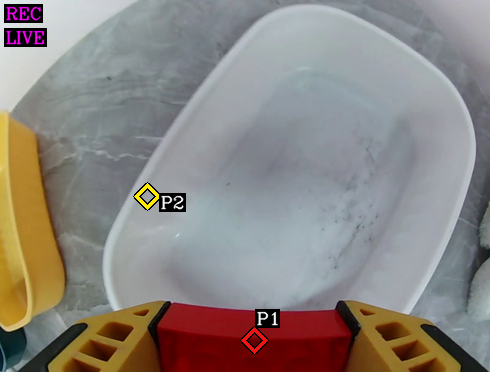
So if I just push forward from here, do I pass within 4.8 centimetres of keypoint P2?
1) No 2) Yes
1)
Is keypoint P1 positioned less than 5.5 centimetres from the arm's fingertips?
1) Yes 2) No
1)
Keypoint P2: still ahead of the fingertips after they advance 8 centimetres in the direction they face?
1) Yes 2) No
2)
